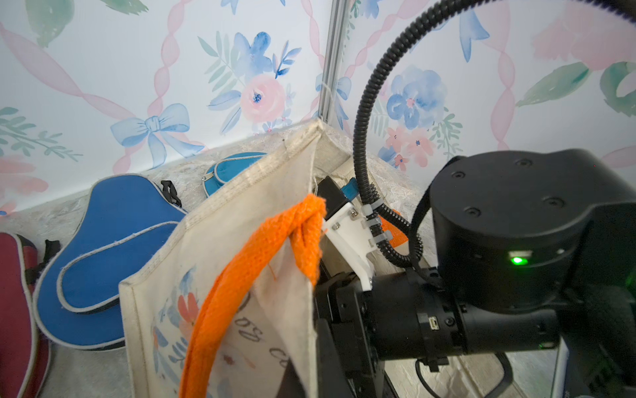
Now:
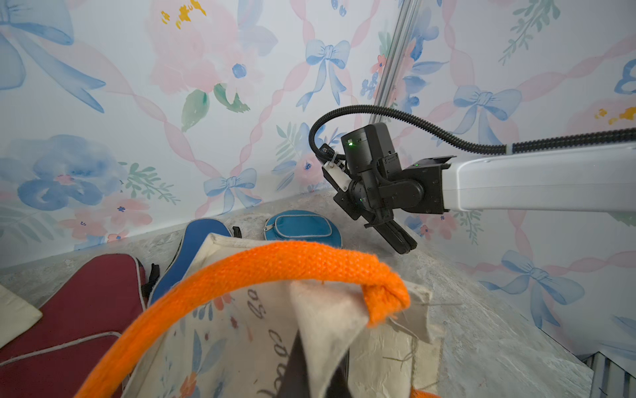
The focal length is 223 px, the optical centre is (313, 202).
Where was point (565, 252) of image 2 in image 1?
hidden
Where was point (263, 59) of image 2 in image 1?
out of view
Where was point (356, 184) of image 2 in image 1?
moved
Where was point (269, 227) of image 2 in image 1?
[209, 175]
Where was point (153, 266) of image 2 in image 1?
[48, 243]
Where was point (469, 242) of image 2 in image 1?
hidden
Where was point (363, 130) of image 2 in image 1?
moved
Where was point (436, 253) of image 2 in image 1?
[411, 183]
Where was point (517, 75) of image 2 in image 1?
out of view
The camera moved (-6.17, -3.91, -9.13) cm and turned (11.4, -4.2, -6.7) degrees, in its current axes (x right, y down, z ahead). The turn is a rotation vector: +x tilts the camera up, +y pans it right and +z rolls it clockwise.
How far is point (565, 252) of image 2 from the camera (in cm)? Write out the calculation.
Same point in image 1: hidden, so can't triangulate
Depth by eye ~ 48.2 cm
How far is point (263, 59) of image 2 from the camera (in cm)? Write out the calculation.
Same point in image 1: out of view, so can't triangulate
Depth by eye ~ 49.7 cm
